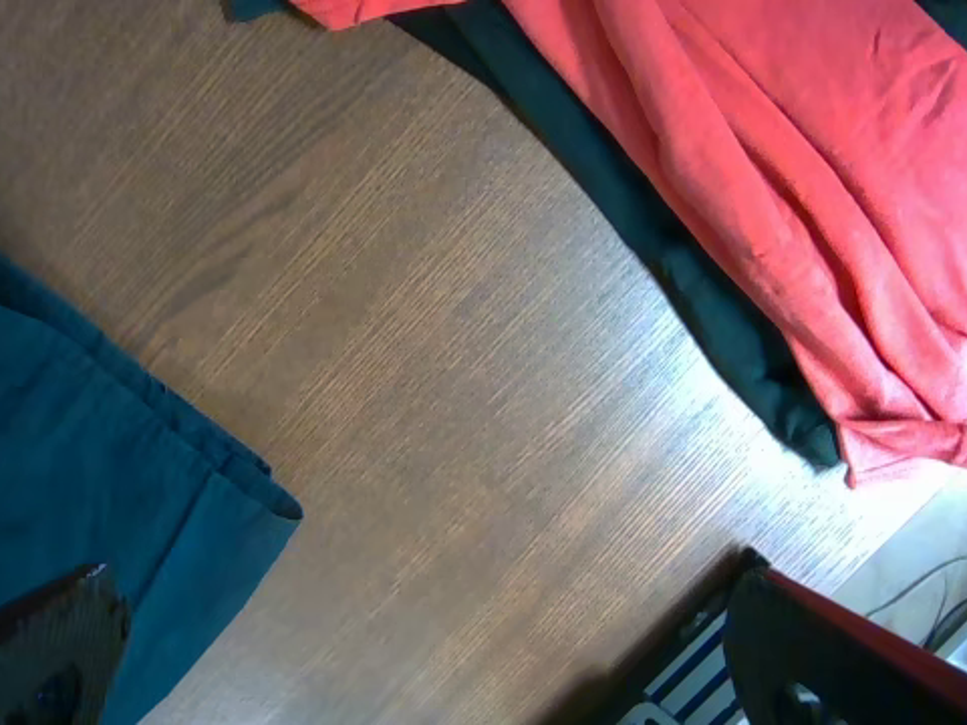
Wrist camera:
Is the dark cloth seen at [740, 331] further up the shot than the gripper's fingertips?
Yes.
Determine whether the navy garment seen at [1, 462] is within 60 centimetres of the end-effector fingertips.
Yes.
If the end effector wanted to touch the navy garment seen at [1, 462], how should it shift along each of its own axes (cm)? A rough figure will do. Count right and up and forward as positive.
(-22, -12, 22)
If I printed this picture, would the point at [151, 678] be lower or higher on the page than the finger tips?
Lower.
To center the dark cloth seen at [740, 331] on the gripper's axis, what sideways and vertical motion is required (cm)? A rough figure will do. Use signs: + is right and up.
(17, -6)
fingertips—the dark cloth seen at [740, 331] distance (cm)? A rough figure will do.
30
